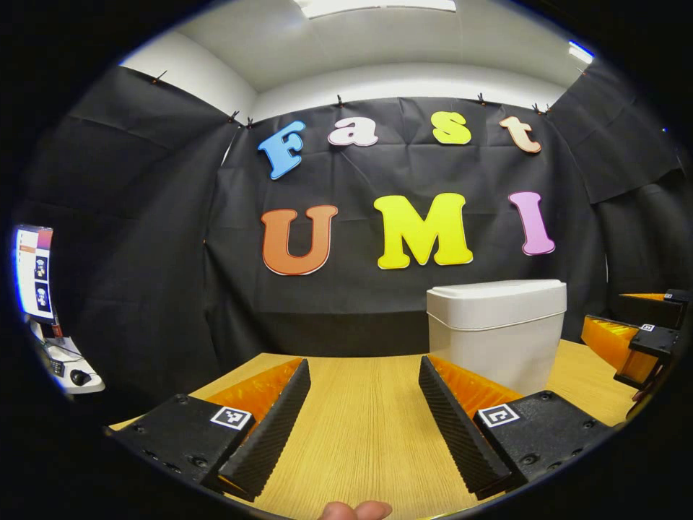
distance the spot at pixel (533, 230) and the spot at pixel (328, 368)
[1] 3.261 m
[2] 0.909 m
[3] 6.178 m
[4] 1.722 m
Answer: 2
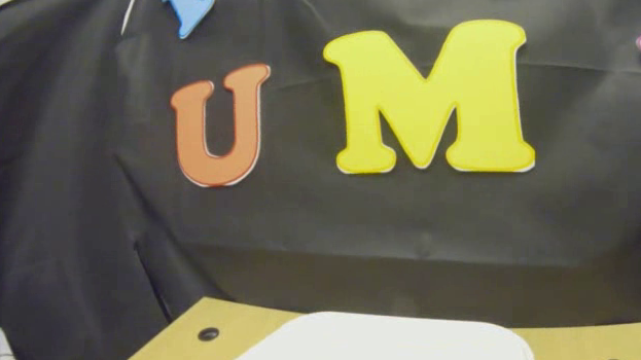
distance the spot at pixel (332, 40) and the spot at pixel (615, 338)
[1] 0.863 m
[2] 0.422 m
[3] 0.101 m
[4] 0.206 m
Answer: 1
